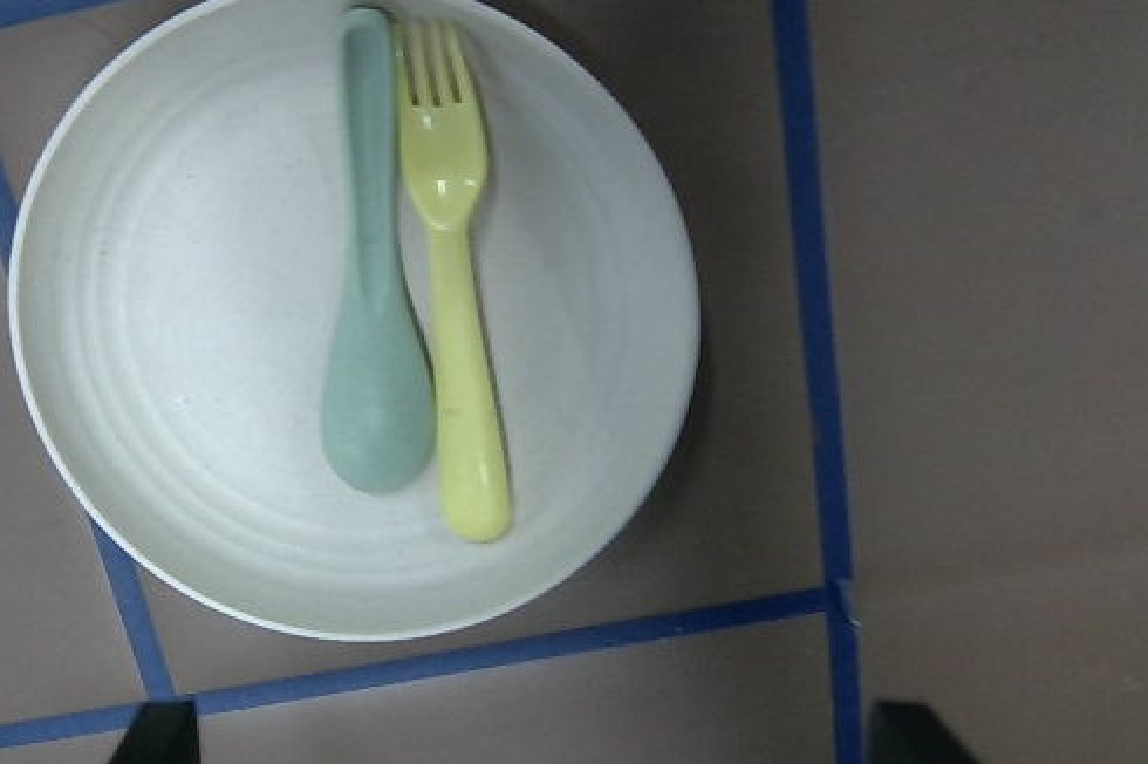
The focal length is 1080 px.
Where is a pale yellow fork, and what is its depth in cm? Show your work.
Pixel: (441, 123)
Endpoints: (429, 22), (486, 539)
Size in pixels = √((486 − 429)² + (539 − 22)²) = 520 px
True size ≈ 15.9 cm
Depth = focal length × true size ÷ size in pixels = 1080 × 15.9 ÷ 520 = 33.0 cm
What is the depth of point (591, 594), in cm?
36.4
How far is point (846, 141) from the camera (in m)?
0.316
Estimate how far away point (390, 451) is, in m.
0.345
